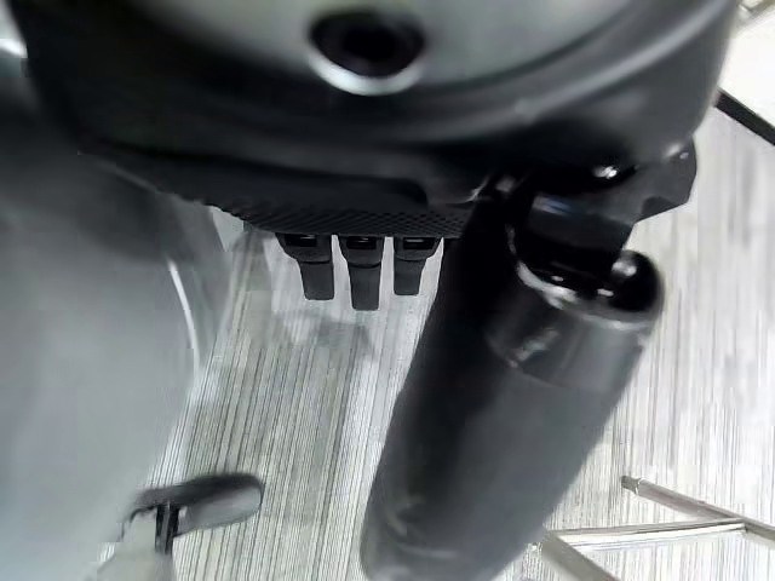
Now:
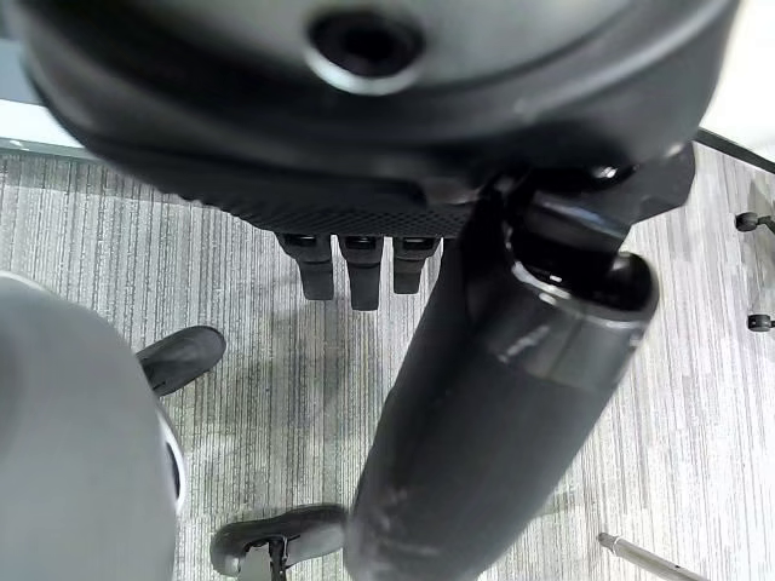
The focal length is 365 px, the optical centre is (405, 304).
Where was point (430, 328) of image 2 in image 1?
on the gripper
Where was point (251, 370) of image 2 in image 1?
hidden
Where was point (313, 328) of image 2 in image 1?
hidden
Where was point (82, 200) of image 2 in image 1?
hidden
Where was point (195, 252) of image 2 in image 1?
hidden
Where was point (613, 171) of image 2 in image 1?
on the gripper
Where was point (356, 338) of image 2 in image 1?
hidden
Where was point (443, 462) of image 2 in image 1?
on the gripper
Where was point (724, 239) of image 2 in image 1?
out of view
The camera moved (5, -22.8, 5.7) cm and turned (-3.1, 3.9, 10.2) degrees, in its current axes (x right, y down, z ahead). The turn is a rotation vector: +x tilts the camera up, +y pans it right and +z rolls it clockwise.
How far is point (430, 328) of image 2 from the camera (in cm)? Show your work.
Same point in image 1: it moves with the camera, so can't triangulate
Estimated depth ≈ 7.1 cm
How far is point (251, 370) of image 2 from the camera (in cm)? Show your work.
Same point in image 1: hidden, so can't triangulate
Estimated depth ≈ 53.0 cm
